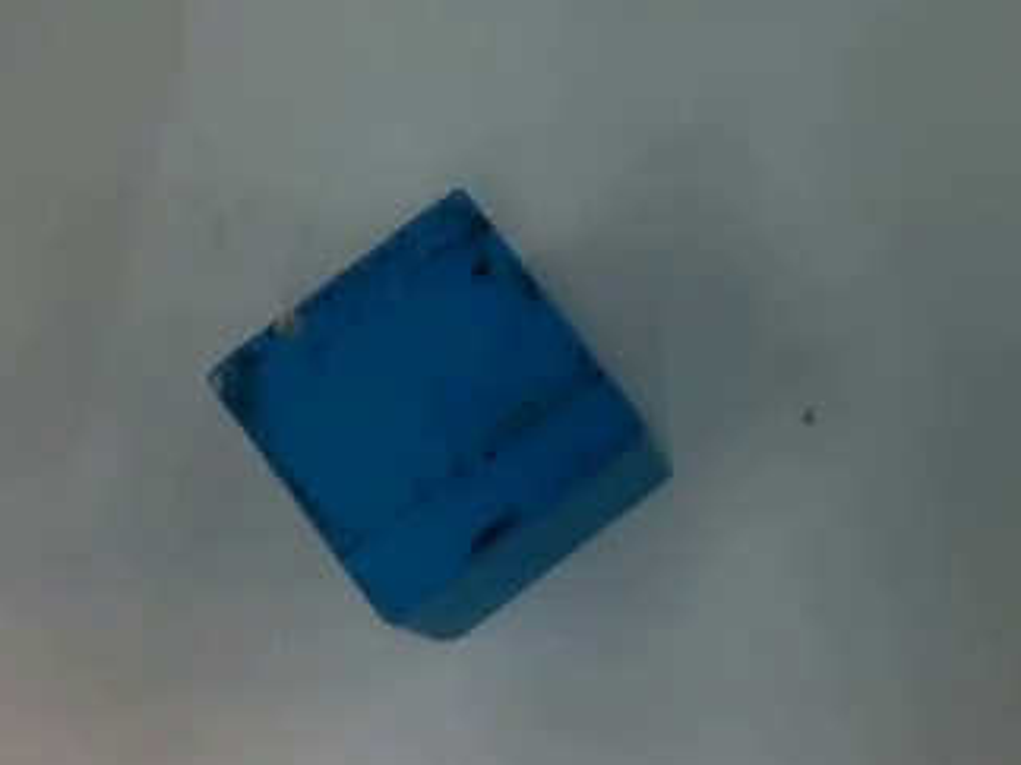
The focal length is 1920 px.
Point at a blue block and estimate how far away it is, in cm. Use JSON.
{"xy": [428, 406], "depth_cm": 29.0}
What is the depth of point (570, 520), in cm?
30.6
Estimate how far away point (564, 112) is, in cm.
35.0
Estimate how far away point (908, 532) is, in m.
0.331
